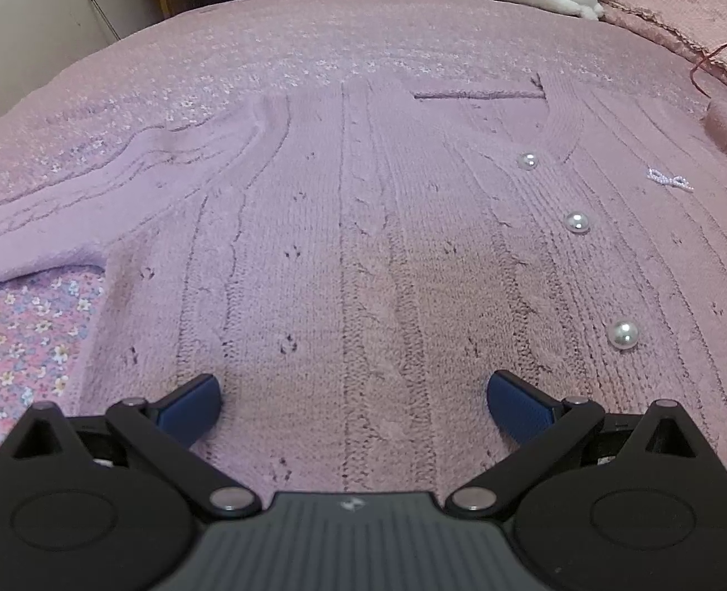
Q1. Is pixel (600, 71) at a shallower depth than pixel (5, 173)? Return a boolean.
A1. False

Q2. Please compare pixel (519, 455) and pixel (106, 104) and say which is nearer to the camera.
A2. Pretty sure it's pixel (519, 455).

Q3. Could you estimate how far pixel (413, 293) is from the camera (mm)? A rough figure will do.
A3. Approximately 170 mm.

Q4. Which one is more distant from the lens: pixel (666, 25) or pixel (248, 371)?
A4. Pixel (666, 25) is farther.

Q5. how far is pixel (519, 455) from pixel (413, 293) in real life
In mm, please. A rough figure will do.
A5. roughly 103 mm

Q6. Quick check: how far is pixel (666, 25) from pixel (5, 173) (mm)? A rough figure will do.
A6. I get 1166 mm.

